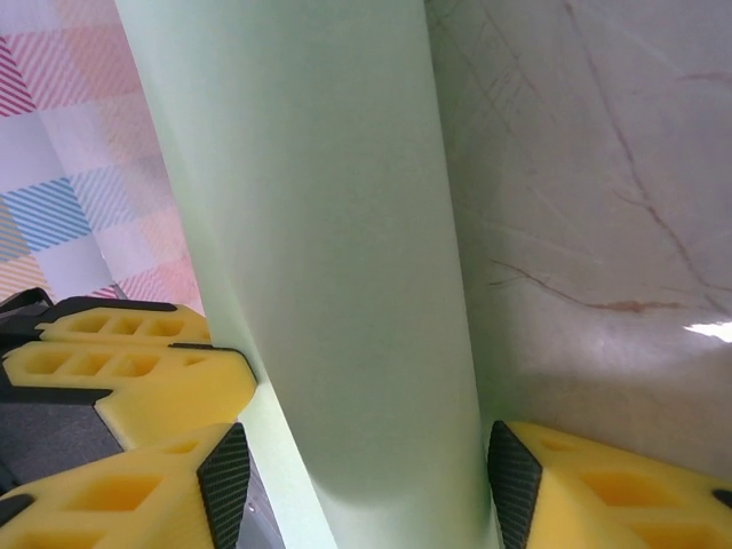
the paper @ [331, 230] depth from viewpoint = 6.8 cm
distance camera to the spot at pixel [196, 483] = 6.8 cm
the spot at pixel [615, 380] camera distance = 7.1 cm
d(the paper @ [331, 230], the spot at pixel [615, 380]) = 5.1 cm
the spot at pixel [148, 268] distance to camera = 37.1 cm
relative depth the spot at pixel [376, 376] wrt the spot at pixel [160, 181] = -15.6 cm
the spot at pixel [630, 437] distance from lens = 7.4 cm
